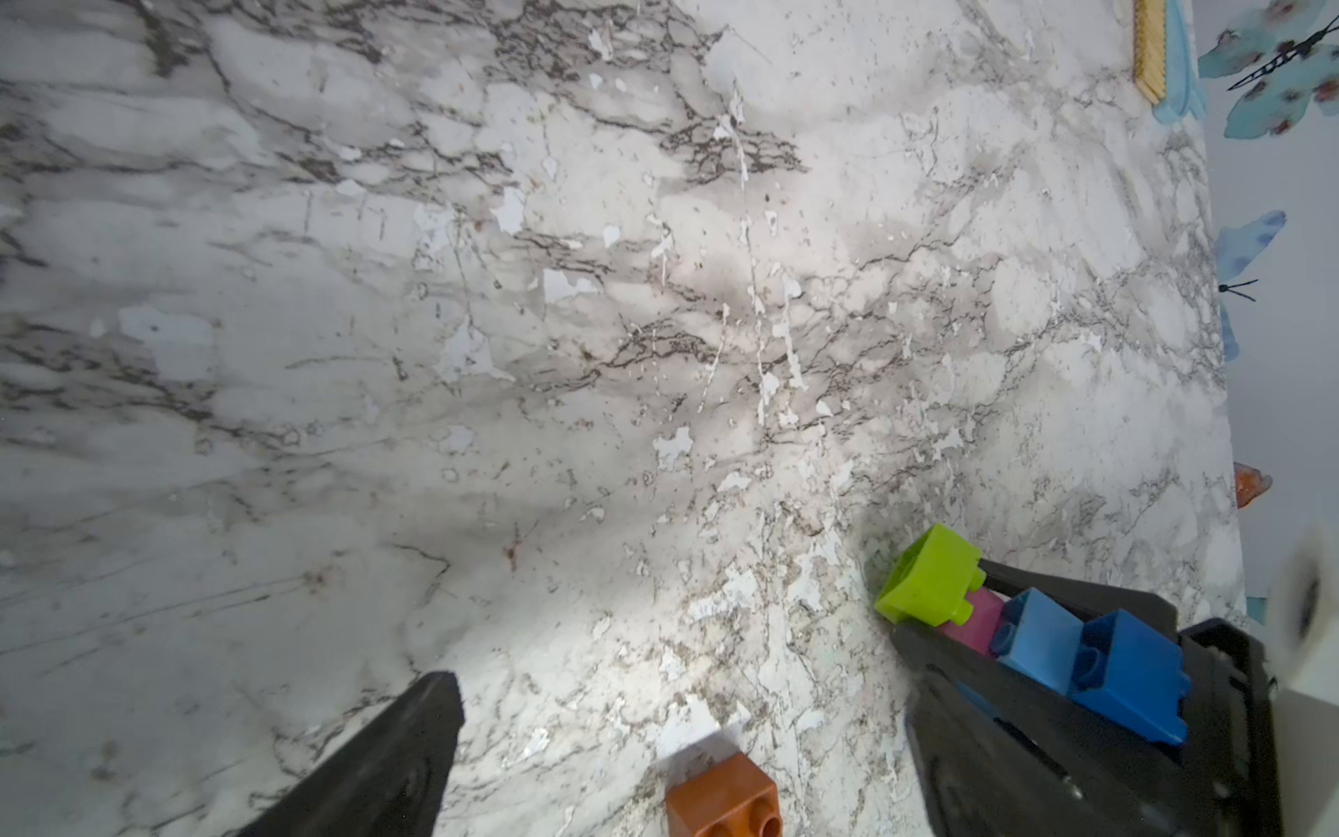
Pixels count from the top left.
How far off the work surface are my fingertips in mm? roughly 54 millimeters
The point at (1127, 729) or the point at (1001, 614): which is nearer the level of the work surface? the point at (1001, 614)
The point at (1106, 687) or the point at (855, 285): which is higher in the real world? the point at (1106, 687)
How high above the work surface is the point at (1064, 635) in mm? roughly 59 millimeters
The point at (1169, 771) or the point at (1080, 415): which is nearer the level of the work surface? the point at (1080, 415)
